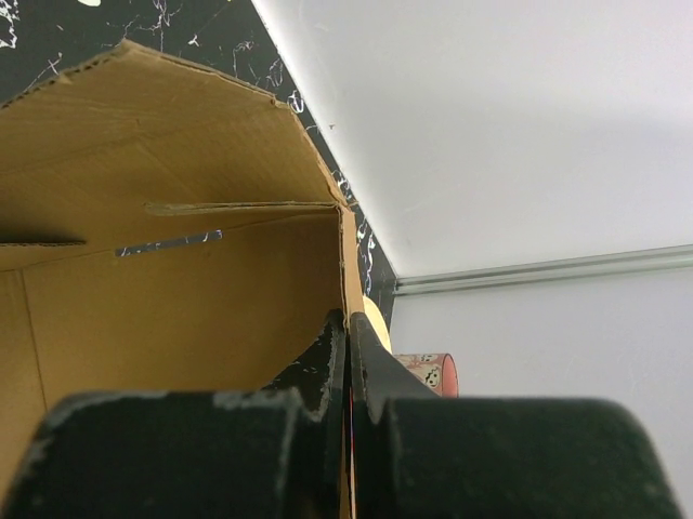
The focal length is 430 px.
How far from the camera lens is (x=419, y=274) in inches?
32.47

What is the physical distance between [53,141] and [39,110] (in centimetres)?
1.9

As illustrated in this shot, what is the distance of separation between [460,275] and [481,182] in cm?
21.5

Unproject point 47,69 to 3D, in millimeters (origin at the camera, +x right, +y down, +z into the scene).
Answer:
(-177, -114, 245)

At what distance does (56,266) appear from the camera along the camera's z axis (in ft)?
0.687

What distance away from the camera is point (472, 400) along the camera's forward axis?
33 millimetres

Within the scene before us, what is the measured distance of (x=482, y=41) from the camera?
48.0 cm

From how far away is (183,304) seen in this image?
195 mm

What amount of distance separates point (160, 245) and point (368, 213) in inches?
20.16

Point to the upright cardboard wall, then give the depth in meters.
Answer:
[162,270], 0.198 meters

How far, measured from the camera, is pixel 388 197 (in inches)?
27.02

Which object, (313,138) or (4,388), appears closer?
(4,388)

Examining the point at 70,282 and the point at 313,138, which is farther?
the point at 313,138

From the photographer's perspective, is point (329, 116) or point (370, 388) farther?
point (329, 116)

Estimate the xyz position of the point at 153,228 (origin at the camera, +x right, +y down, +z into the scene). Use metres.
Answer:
(-0.087, -0.016, 0.185)

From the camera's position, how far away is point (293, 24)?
495mm

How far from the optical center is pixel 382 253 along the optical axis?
28.98 inches

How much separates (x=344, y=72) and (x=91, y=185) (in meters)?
0.453
